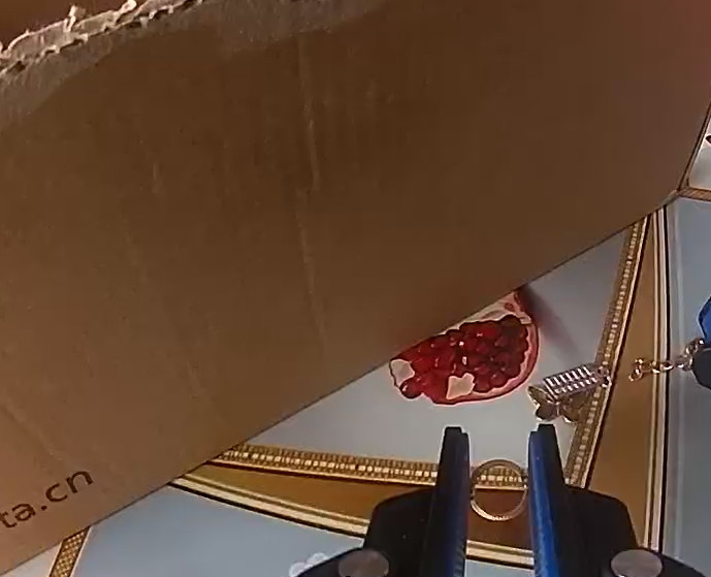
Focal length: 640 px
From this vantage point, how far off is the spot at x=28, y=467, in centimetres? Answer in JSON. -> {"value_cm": 11.4}
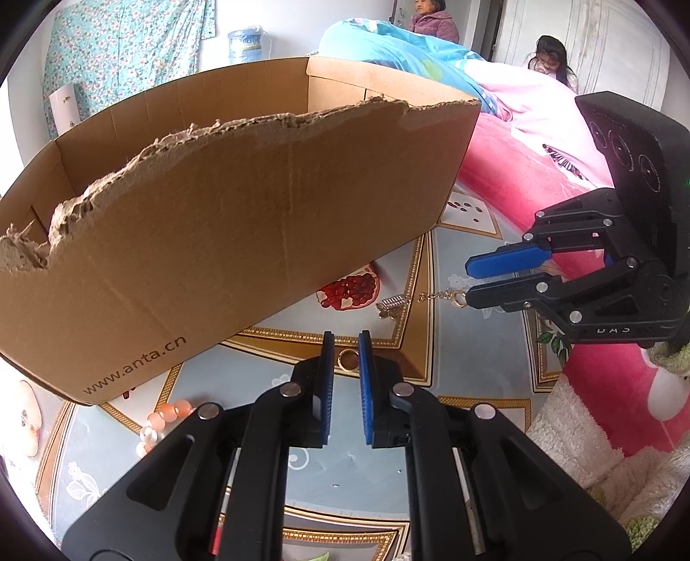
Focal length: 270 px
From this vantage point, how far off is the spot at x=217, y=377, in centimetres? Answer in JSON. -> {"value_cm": 12.0}
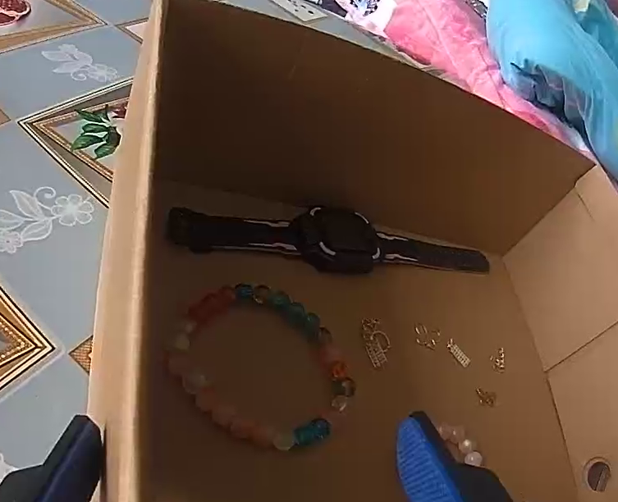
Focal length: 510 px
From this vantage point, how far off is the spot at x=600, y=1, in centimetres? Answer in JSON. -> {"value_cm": 67.1}
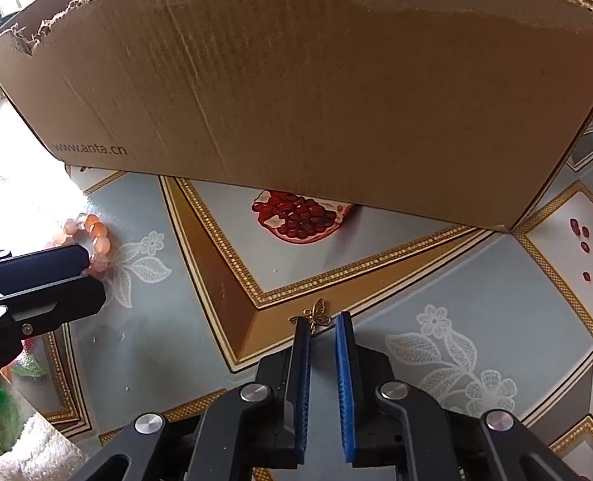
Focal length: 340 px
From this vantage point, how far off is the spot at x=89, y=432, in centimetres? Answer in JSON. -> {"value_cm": 11.4}
